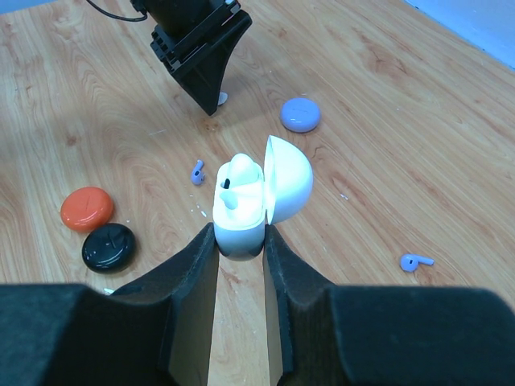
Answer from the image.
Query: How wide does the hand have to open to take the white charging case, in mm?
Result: The white charging case: about 48 mm.
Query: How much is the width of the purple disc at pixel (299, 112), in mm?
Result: 49 mm
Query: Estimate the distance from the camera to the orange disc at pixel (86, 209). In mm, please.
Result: Depth: 308 mm.
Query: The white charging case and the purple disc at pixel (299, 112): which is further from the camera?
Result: The purple disc is the farther one.
